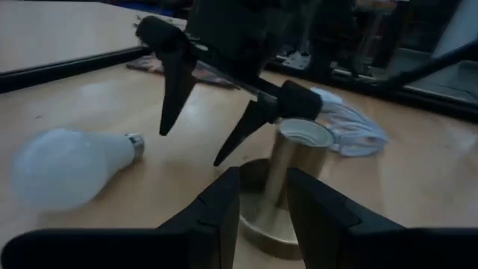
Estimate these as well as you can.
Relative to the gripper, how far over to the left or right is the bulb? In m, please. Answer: Just about 0.123 m left.
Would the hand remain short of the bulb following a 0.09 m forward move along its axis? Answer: no
